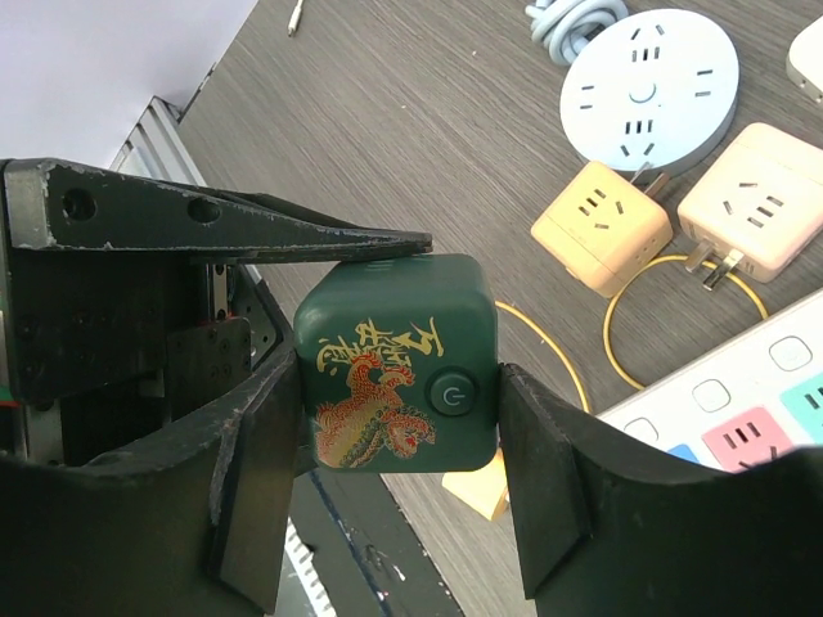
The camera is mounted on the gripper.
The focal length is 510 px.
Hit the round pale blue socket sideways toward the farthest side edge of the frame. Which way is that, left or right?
left

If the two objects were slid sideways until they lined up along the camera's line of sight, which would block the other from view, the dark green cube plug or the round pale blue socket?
the dark green cube plug

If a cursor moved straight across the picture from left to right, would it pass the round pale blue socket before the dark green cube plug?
no

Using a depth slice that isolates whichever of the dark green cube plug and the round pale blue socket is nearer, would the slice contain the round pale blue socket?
no

